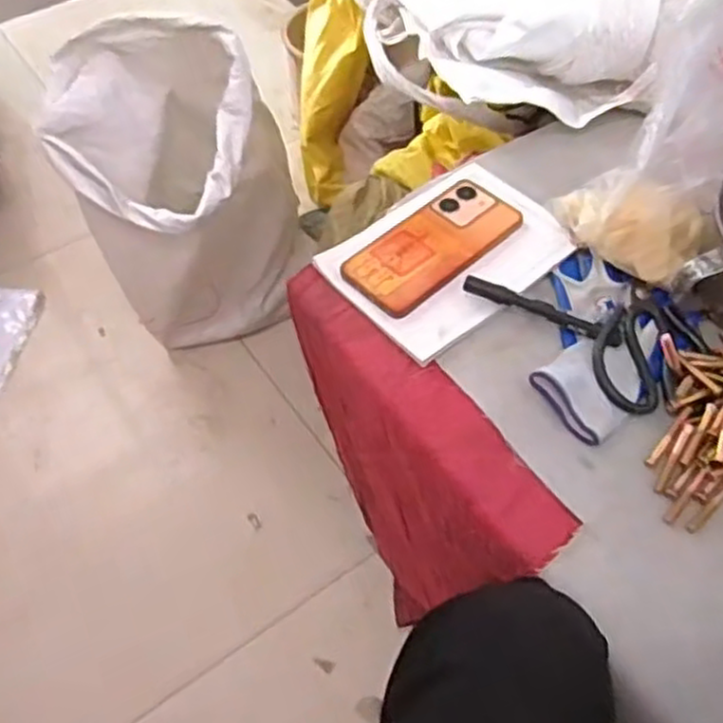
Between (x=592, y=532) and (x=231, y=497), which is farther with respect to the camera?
(x=231, y=497)

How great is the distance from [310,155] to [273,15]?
0.668 metres

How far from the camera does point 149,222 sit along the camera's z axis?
894 millimetres

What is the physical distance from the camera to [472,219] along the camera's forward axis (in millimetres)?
676

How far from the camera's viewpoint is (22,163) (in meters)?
1.410

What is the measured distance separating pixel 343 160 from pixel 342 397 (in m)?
0.712

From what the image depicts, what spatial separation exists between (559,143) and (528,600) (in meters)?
0.463

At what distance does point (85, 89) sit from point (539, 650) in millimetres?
816

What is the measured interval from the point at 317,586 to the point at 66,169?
58.5 cm

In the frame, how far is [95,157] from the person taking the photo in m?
0.939

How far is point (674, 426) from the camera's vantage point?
0.553m

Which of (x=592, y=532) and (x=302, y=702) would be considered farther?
(x=302, y=702)

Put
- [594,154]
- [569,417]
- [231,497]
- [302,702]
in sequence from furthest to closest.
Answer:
[231,497], [302,702], [594,154], [569,417]

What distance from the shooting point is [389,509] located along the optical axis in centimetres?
72.7

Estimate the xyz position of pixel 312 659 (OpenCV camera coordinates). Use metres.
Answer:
(-0.056, 0.347, 0.880)

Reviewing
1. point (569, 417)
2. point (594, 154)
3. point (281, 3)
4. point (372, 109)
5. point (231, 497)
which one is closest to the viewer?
point (569, 417)

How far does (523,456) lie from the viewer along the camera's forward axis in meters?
0.555

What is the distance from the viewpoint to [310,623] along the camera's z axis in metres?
0.893

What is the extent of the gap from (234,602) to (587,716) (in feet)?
1.891

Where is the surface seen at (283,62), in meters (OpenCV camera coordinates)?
(-0.156, -0.599, 1.500)

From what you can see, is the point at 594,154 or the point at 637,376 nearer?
the point at 637,376

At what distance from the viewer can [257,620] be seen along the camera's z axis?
0.905 metres

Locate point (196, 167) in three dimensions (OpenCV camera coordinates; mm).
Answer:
(-233, -275, 1066)
